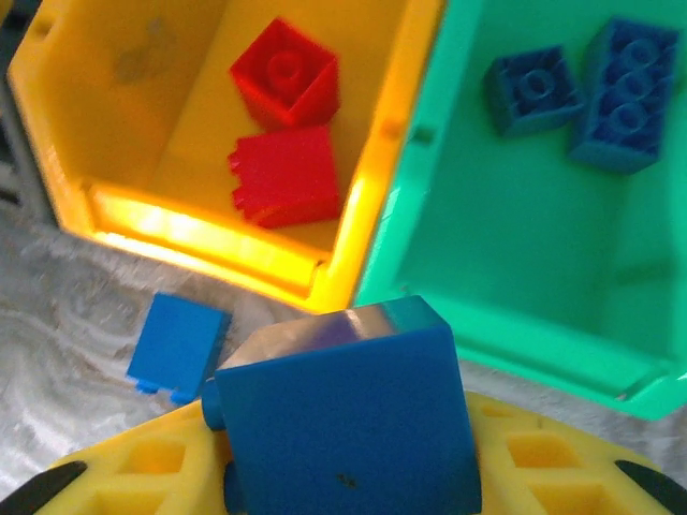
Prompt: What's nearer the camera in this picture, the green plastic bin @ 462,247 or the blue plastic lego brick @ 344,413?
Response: It looks like the blue plastic lego brick is nearer.

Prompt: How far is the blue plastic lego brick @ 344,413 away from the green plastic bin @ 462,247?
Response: About 14.2 centimetres.

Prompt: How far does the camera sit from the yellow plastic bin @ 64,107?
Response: Its depth is about 13.9 centimetres.

